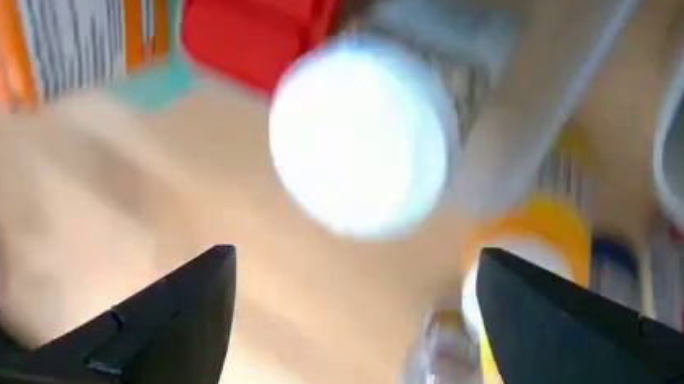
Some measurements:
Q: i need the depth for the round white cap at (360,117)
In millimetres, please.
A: I'd estimate 119 mm.
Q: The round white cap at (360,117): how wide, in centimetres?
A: About 4.4 cm, judging by the image.
